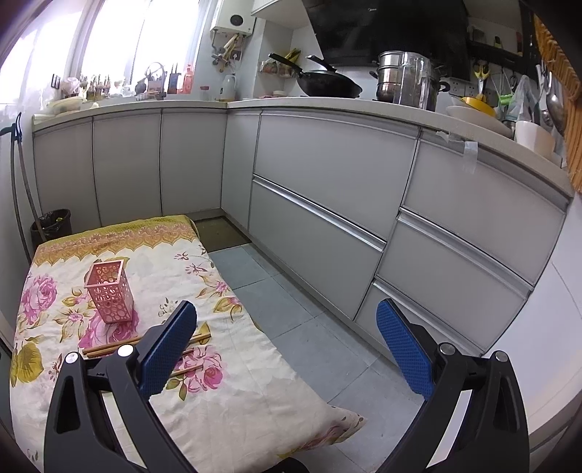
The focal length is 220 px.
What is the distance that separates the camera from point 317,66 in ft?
3.98

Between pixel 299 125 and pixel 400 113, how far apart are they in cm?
40.9

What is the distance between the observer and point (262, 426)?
232 millimetres

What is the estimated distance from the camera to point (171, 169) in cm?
113.3

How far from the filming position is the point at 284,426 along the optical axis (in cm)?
23.6

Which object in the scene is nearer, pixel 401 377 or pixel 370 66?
pixel 401 377

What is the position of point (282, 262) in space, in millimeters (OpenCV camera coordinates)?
(-20, 101, 1023)

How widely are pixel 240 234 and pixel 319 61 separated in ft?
3.58

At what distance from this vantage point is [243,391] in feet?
0.92

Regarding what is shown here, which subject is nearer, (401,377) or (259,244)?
(401,377)

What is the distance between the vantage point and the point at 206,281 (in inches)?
19.46

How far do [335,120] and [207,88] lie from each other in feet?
4.54

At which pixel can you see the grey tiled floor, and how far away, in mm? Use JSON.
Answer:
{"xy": [291, 298], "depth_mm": 939}

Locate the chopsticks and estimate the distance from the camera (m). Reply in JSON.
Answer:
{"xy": [109, 348], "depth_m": 0.275}

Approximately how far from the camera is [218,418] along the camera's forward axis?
23.3cm

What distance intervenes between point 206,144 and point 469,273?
4.516 feet

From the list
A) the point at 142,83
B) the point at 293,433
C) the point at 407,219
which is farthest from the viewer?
the point at 142,83

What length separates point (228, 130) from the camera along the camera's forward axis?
1.20 metres

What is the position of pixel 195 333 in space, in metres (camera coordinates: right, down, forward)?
(-0.167, 0.170, 0.363)
